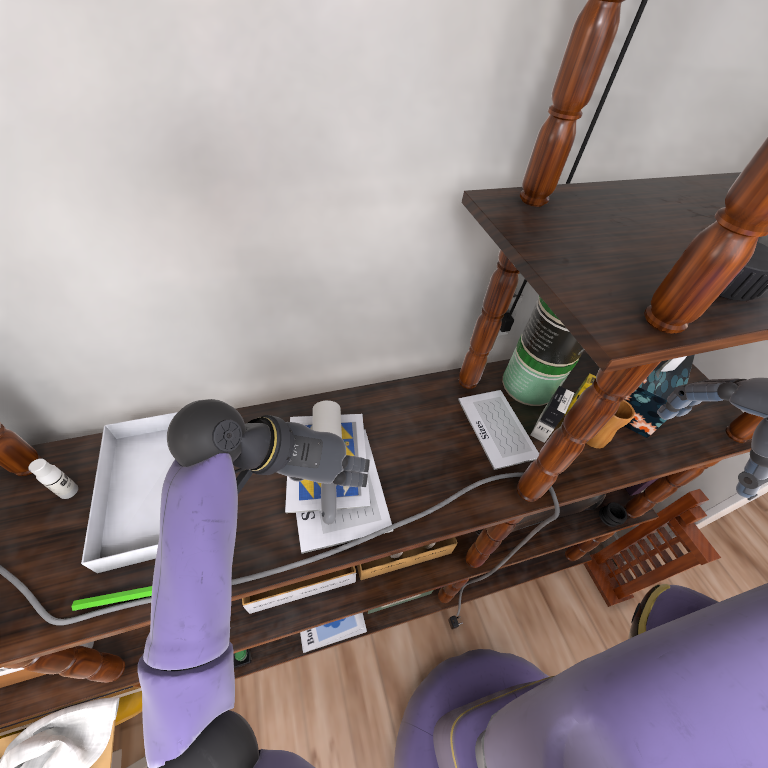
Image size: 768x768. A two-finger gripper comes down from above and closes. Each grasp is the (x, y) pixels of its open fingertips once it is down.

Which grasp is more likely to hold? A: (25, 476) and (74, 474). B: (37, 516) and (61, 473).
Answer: A

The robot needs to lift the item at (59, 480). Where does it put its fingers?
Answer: [[33, 487], [65, 463]]

